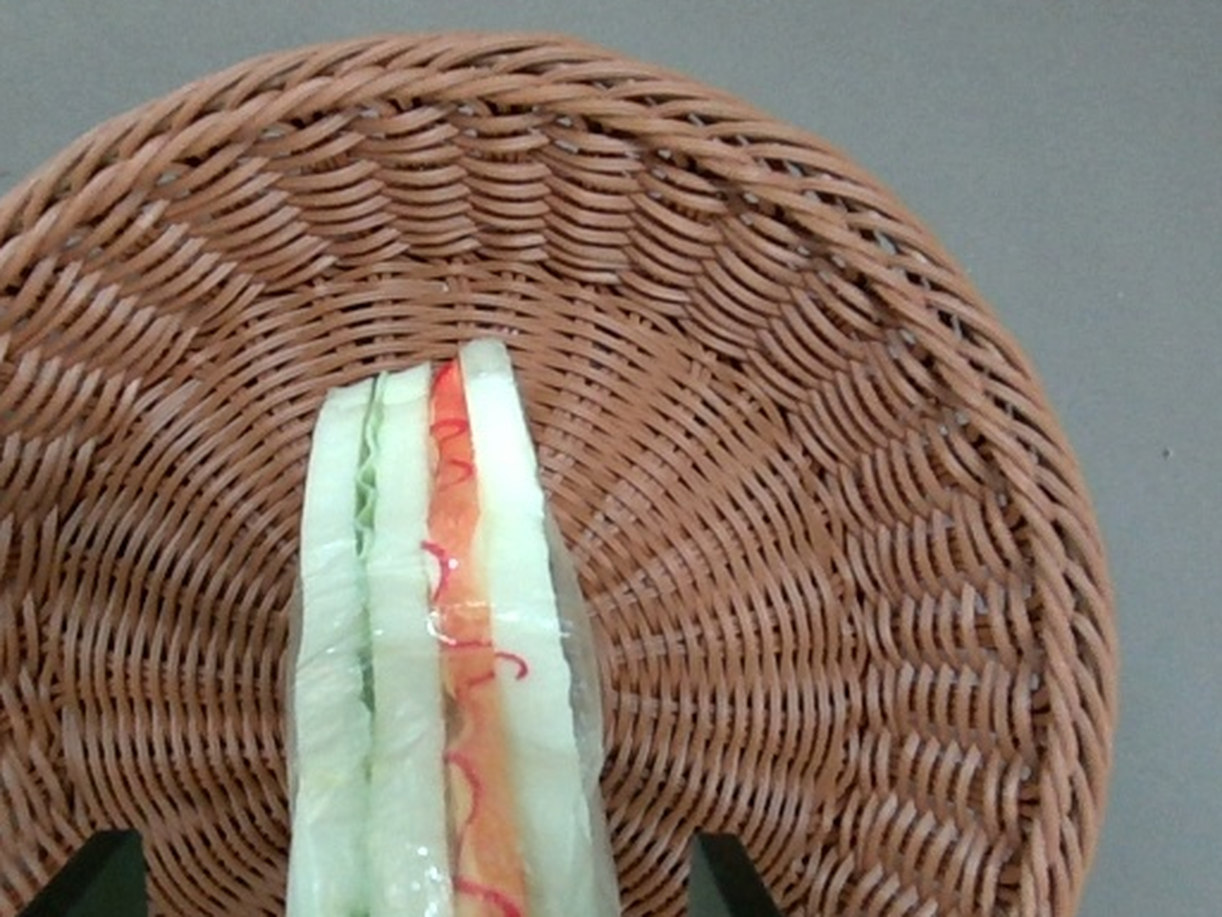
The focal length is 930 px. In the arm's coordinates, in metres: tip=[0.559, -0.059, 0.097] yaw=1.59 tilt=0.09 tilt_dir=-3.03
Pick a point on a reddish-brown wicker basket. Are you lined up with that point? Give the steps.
Reddish-brown wicker basket: at (848, 538)
Spot straight below the gripper: (424, 848)
Gap right in the image ~ 0.105 m
Gap up in the image ~ 0.049 m
Image right, in the arm's axes = (cos(yaw), sin(yaw)) = (cos(1.59), sin(1.59)) = (-0.019, 1.000)
Image up, in the arm's axes = (-sin(yaw), cos(yaw)) = (-1.000, -0.019)
Move = gap right * image right + gap up * image up = 0.105 * (-0.019, 1.000) + 0.049 * (-1.000, -0.019) = (-0.051, 0.104) m
Goal = tip + move = (0.559, -0.059) + (-0.051, 0.104) = (0.508, 0.045) m
Distance to move = sqrt((-0.051)**2 + 0.104**2) = 0.116 m
Lined up (within 0.02 m)? 0.116 >= 0.02, so no
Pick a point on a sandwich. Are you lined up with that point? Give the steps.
Sandwich: at (437, 731)
Spot straight below the gripper: (424, 848)
Gap right in the image ~ 0.003 m
Gap up in the image ~ 0.023 m
Image right, in the arm's axes = (cos(yaw), sin(yaw)) = (cos(1.59), sin(1.59)) = (-0.019, 1.000)
Image up, in the arm's axes = (-sin(yaw), cos(yaw)) = (-1.000, -0.019)
Move = gap right * image right + gap up * image up = 0.003 * (-0.019, 1.000) + 0.023 * (-1.000, -0.019) = (-0.023, 0.003) m
Goal = tip + move = (0.559, -0.059) + (-0.023, 0.003) = (0.536, -0.056) m
Distance to move = sqrt((-0.023)**2 + 0.003**2) = 0.023 m
Lined up (within 0.02 m)? 0.023 >= 0.02, so no
